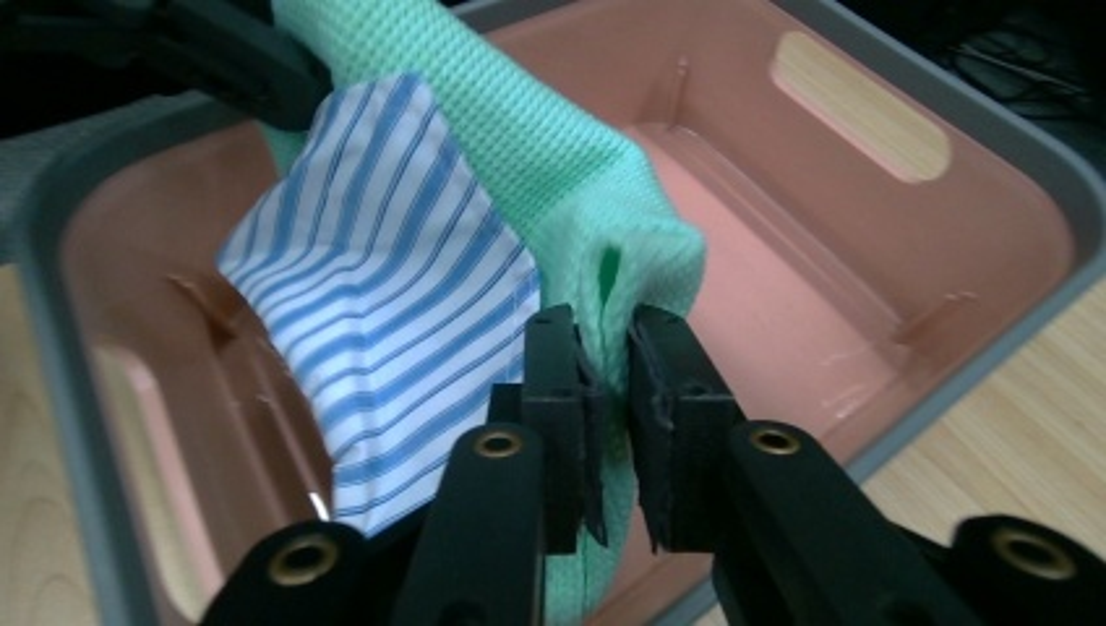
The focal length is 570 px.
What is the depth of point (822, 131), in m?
0.232
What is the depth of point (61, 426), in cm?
12.0
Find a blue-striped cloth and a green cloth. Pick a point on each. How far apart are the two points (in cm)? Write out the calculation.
Blue-striped cloth: pixel (382, 269), depth ≈ 13.4 cm
Green cloth: pixel (567, 176), depth ≈ 12.0 cm
Gap in the image plane ≈ 4.7 cm
Depth gap = 13.4 - 12.0 = 1.4 cm
Total distance = √(gap in the image plane² + depth gap²) = √(4.7² + 1.4²) = 4.9 cm
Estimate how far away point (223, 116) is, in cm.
17.9
